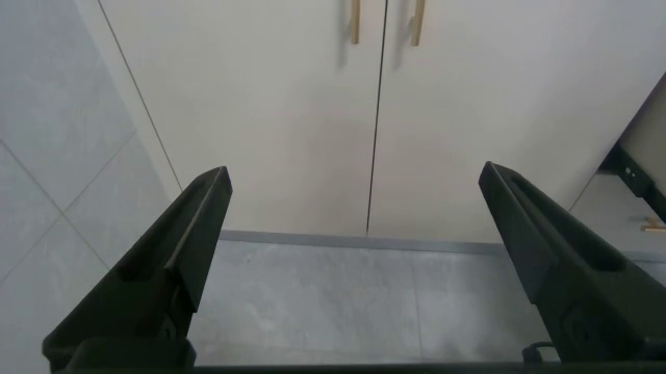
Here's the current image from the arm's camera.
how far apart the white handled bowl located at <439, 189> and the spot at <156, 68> Not in view
cabinet doors visible? Yes
